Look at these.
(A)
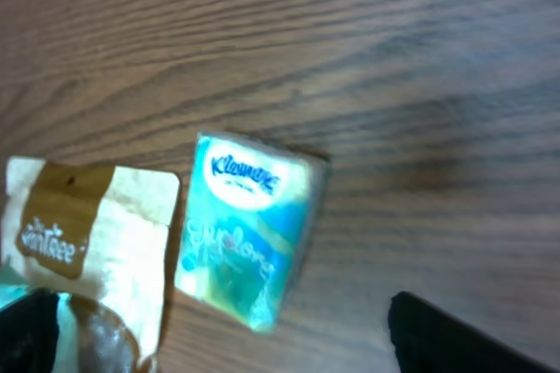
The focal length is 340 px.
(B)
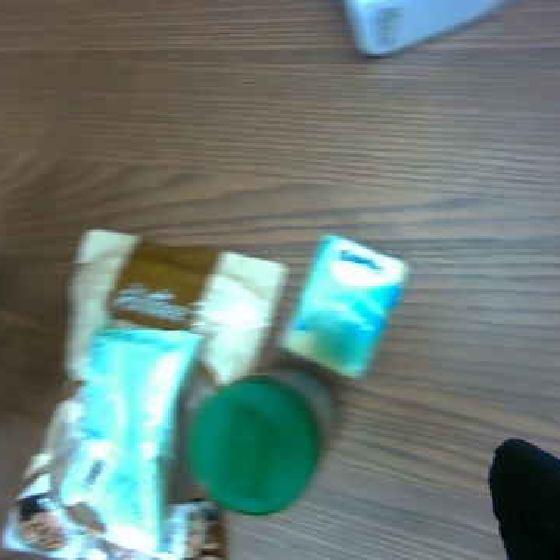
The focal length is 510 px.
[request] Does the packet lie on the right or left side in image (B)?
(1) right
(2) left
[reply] 2
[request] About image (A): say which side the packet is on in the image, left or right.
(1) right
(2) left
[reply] 2
